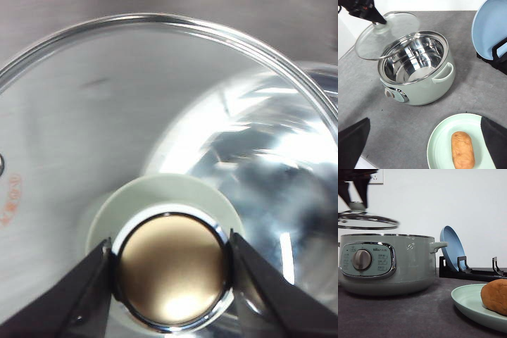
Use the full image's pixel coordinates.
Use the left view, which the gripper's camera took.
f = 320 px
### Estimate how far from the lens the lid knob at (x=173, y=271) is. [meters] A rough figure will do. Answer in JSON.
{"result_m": 0.09}

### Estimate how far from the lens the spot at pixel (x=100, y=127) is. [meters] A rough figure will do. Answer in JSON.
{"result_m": 0.37}

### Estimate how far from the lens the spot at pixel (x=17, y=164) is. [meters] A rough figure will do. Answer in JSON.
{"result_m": 0.35}

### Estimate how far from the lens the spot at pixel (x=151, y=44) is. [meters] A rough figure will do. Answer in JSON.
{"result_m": 0.37}

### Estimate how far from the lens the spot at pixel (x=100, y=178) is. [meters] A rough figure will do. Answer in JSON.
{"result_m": 0.36}

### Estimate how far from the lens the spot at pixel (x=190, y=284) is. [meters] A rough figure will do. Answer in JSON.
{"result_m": 0.09}

